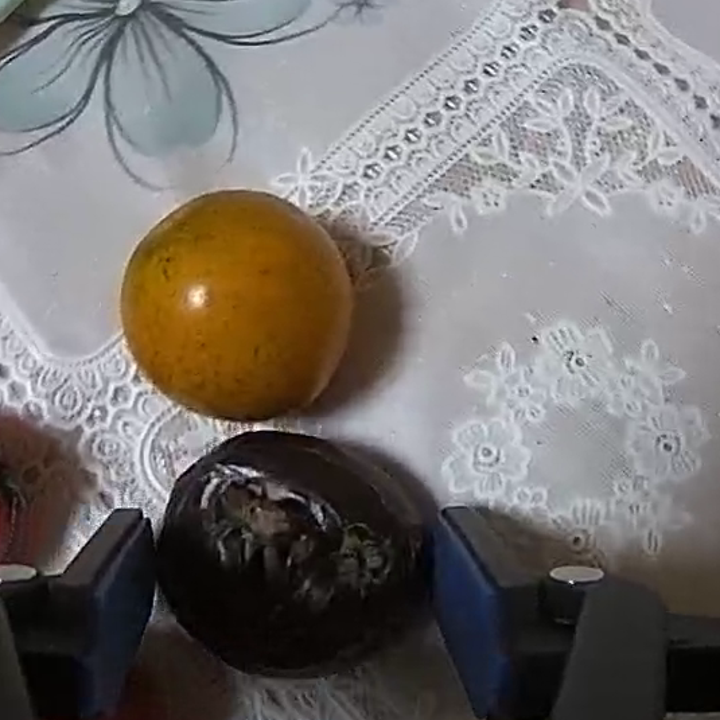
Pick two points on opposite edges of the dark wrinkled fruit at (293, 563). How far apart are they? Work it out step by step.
True span: about 3.4 cm
Edge pixels: (286, 679), (301, 434)
Span in pixels = sqrt((301 - 286)^2 + (679 - 434)^2) = 245 px
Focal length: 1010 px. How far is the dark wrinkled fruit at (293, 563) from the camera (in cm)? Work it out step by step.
Distance from the camera = focal length * true span / span in pixels = 1010 * 3.4 / 245 = 14.0 cm
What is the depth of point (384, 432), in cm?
17.2
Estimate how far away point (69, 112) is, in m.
0.20
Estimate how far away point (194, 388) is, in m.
0.16
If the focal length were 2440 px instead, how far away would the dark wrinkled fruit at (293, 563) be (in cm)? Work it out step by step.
Distance from the camera = focal length * true span / span in pixels = 2440 * 3.4 / 245 = 33.9 cm
